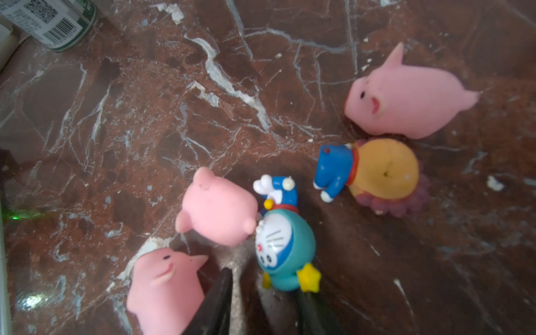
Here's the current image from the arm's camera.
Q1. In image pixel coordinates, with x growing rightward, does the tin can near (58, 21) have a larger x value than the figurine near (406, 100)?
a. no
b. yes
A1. a

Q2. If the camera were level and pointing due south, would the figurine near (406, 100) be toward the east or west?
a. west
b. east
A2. a

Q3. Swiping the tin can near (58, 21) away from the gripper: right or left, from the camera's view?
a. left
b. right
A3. a

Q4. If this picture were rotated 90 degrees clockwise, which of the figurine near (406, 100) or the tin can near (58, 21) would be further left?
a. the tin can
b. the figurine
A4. b

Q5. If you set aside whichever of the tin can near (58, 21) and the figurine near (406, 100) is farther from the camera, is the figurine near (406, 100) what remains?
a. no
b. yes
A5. b

